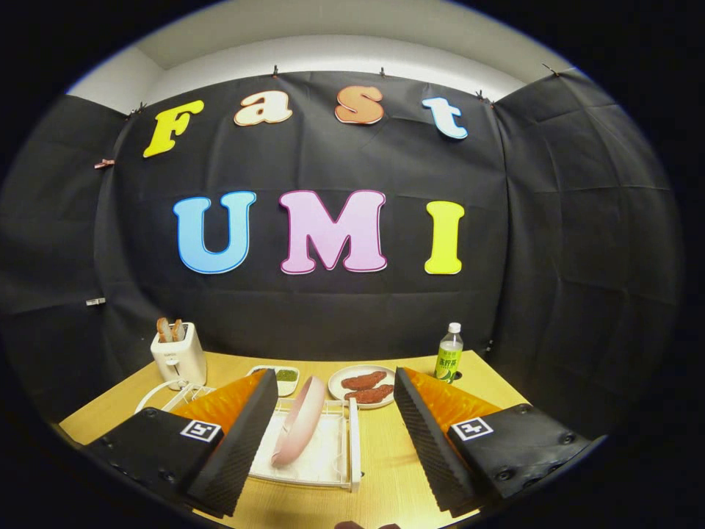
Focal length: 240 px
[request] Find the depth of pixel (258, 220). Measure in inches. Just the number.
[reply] 28.6
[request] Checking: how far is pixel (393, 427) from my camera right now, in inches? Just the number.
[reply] 15.4
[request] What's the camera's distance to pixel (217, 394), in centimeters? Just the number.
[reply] 9.2
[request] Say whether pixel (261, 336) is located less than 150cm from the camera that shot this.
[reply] Yes.
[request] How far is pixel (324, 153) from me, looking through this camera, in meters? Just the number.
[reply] 0.735
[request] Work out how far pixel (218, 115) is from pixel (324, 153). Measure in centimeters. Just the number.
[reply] 50.1
